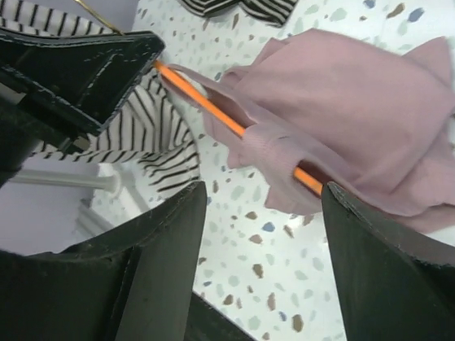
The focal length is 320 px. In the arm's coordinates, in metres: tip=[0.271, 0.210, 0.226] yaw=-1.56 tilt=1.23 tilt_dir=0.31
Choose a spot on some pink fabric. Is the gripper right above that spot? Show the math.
Pink fabric: at (326, 100)
Where the gripper would land: (394, 208)
Offset right in the picture ~ -0.056 m
Offset up in the picture ~ 0.114 m
Picture right, in the arm's axes = (cos(yaw), sin(yaw)) = (cos(-1.56), sin(-1.56)) = (0.011, -1.000)
Picture up, in the arm's axes = (-sin(yaw), cos(yaw)) = (1.000, 0.011)
Move = offset right * picture right + offset up * picture up = -0.056 * (0.011, -1.000) + 0.114 * (1.000, 0.011) = (0.113, 0.057) m
New position = tip + move = (0.271, 0.210) + (0.113, 0.057) = (0.384, 0.267) m
Length of the move = sqrt(0.113**2 + 0.057**2) = 0.127 m
Lined up (within 0.02 m)? 0.127 >= 0.02, so no
